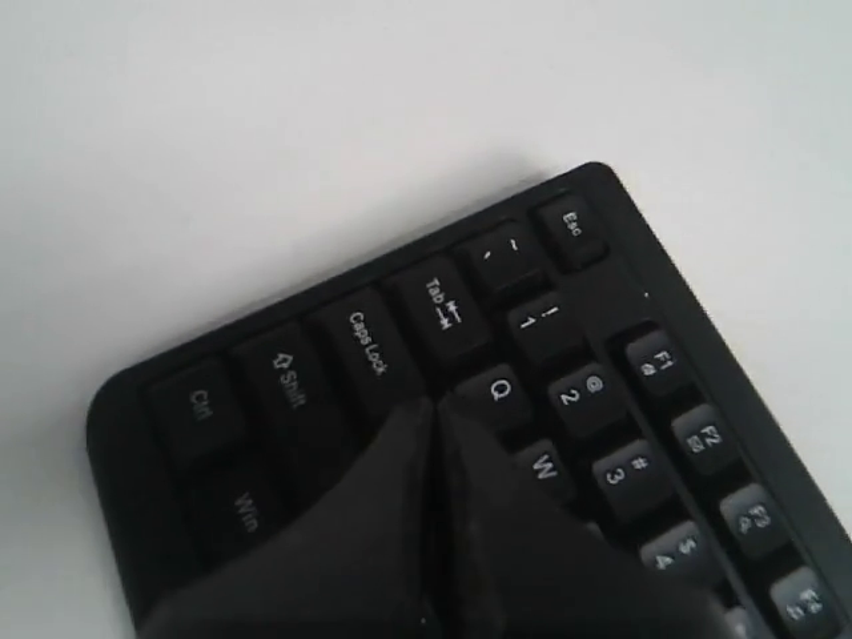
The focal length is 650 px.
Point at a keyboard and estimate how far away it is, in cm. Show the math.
Position in the image: (546, 309)
Endpoints: (101, 388), (762, 403)
Span in the image = √((762 - 101)² + (403 - 388)²) = 661 px
Physical span ≈ 14.9 cm
Distance from the camera = focal length · physical span / span in the image = 650 · 14.9 / 661 = 14.7 cm
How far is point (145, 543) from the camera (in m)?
0.137
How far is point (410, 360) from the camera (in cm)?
14.7
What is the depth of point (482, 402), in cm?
14.5
